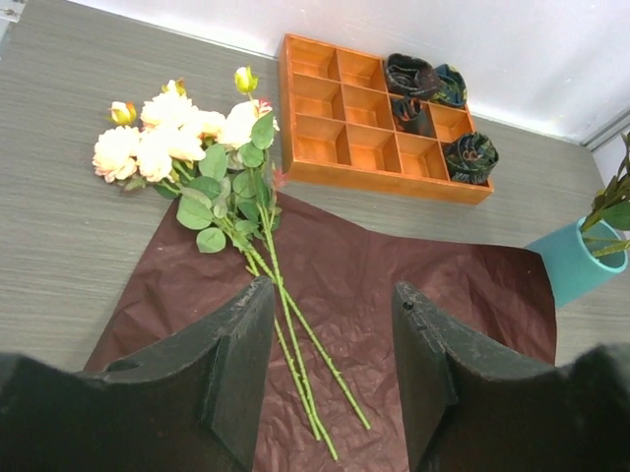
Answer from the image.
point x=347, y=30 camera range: 0.713 m
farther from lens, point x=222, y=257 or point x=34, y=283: Point x=222, y=257
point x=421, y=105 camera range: 0.715 m
